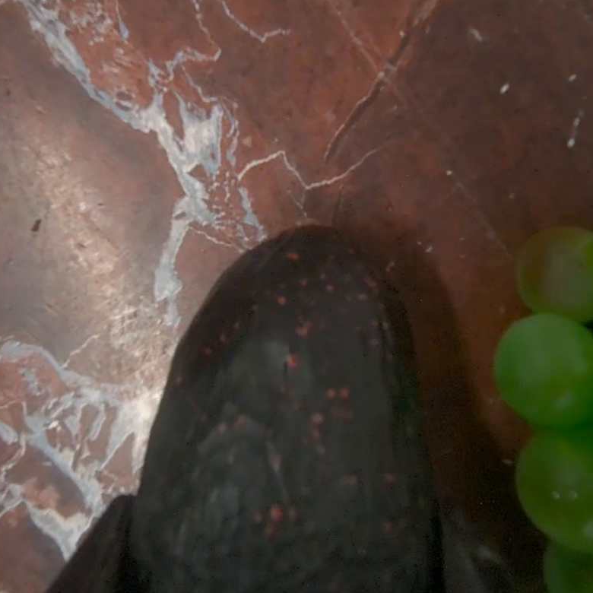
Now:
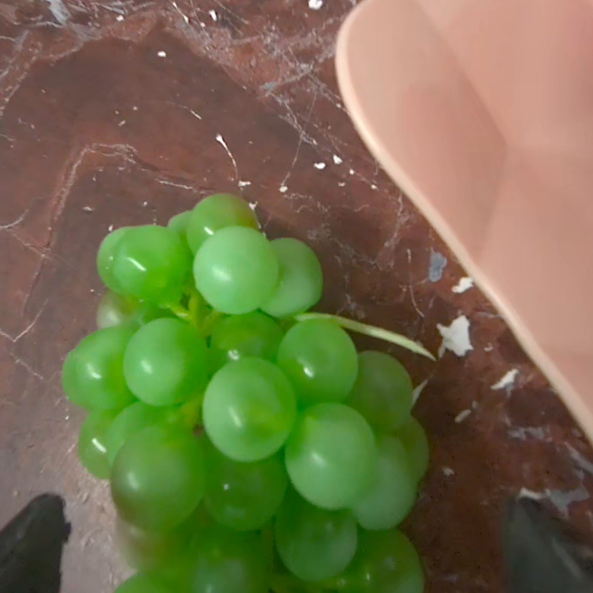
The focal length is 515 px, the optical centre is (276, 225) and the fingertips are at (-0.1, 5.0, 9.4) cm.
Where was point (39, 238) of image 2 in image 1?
[380, 41]
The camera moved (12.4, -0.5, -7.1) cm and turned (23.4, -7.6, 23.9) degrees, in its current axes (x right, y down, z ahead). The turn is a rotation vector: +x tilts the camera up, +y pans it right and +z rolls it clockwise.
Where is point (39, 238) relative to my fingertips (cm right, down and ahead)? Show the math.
Same point in image 1: (380, 41)
Lens distortion: small
Corrected for the turn = (380, 41) rotated by (-23.4, 7.6, -23.9) degrees = (404, 213)
Shift in x = 404 - 39 = 365 px
Pixels from centre = 404 - 276 = 128 px
Depth = (focal length * move right - pixels from centre * move ahead) / shift = (515 * 12.4 - 128 * (-7.1)) / 365 = (6386 - (-908.8)) / 365 = 7294.8 / 365 = 20.0 cm
Right of the camera = (x - centre x) * depth / focal length = (39 - 276) * 20.0 / 515 = -9.2 cm
Down from the camera = (y - centre y) * depth / focal length = (238 - 225) * 20.0 / 515 = 0.5 cm
From the fingertips = (right, down, depth) - fingertips = (-9.2, 0.5, 20.0) - (-0.1, 5.0, 9.4) = (-9.1, -4.5, 10.6) cm
Between the fingers? no
